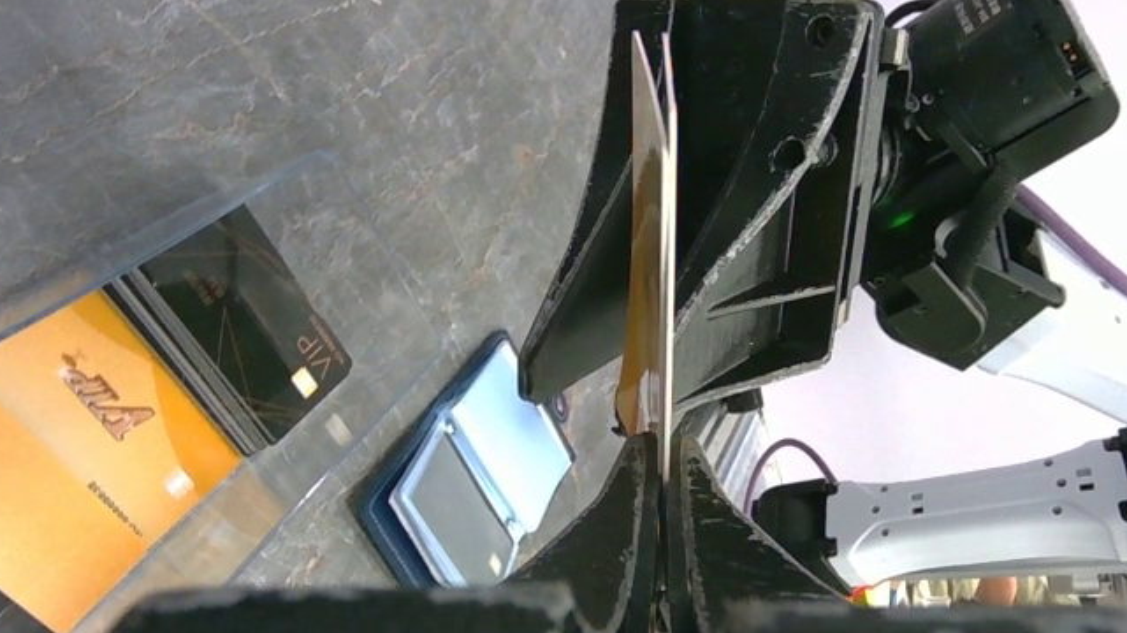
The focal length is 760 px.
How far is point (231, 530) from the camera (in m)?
0.294
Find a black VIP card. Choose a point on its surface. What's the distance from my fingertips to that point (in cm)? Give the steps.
Where the fingertips would meet: pixel (664, 449), depth ≈ 14.9 cm
Black VIP card: pixel (220, 276), depth ≈ 28.7 cm
Ahead = object depth − fingertip depth = 28.7 − 14.9 = 13.8 cm
Right of the fingertips ≈ -17.1 cm
Down from the fingertips ≈ -4.8 cm
Distance = √(ahead² + right² + down²) = √(13.8² + (-17.1)² + (-4.8)²) = 22.5 cm
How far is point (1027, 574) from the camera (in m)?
0.496
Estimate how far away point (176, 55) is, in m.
0.303
